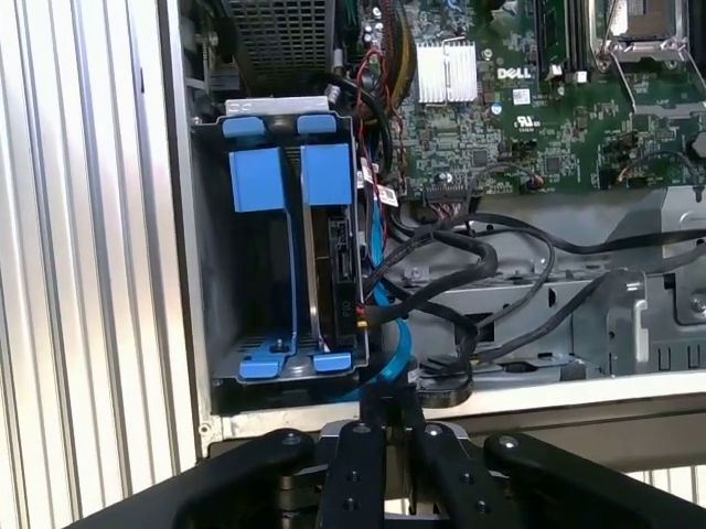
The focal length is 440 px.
how far away is point (417, 65) from the camera in this shot
Measure in inches.

I'd estimate 12.6 inches.

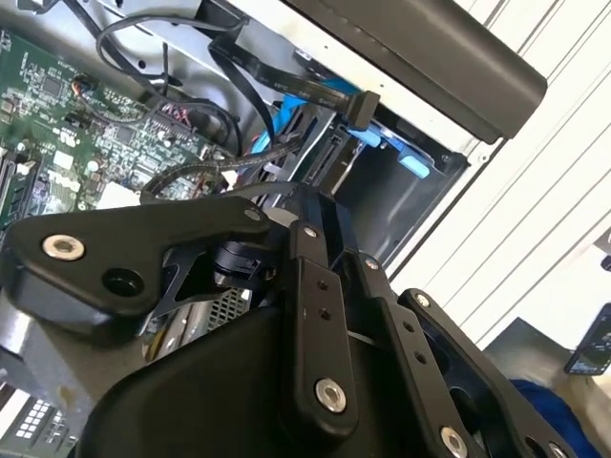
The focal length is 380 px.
how far away is point (443, 73) from the camera in this shot
Measure in inches.

I'd estimate 6.2 inches.

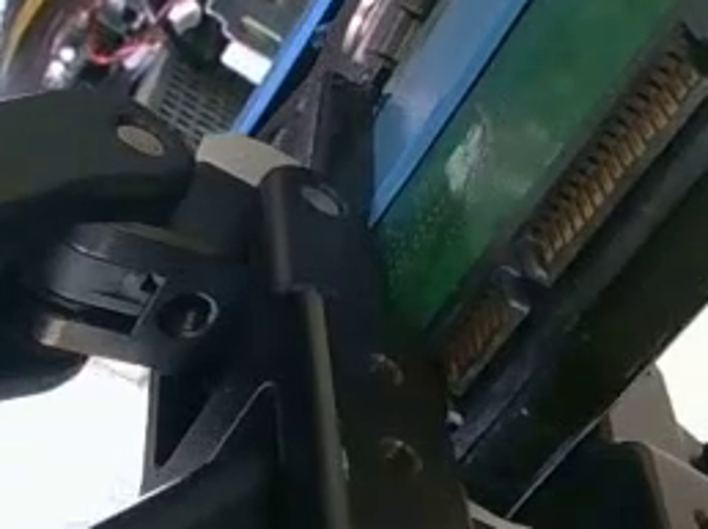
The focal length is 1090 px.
how far away is point (135, 195) from the camera in this shot
Measure in inches.

I'd estimate 4.0 inches.

